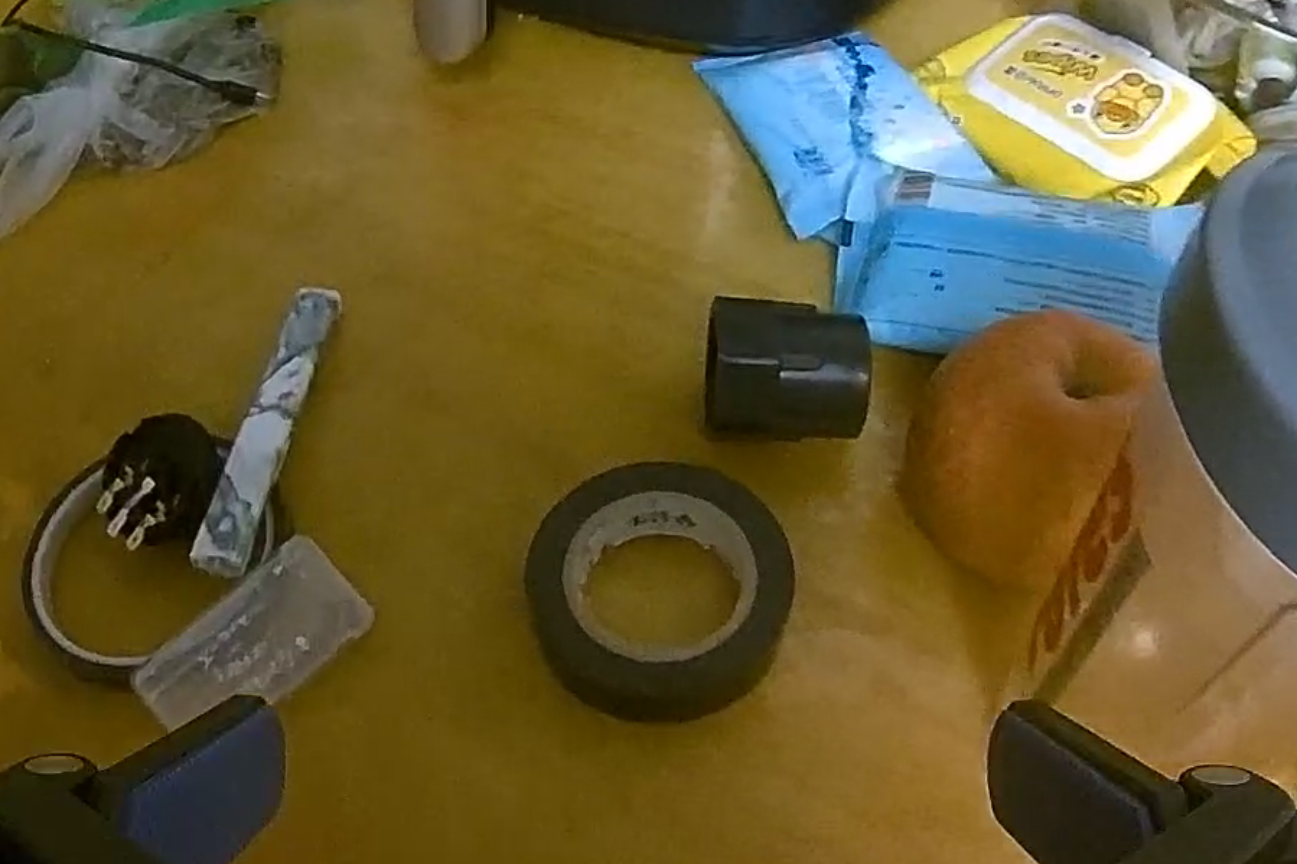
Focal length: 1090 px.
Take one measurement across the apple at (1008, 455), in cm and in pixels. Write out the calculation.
True size ≈ 7.7 cm
Edges: (959, 566), (1072, 311)
Size in pixels = √((1072 - 959)² + (566 - 311)²) = 279 px
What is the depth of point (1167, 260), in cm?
32.5
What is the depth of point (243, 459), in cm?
30.9
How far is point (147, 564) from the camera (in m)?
0.310
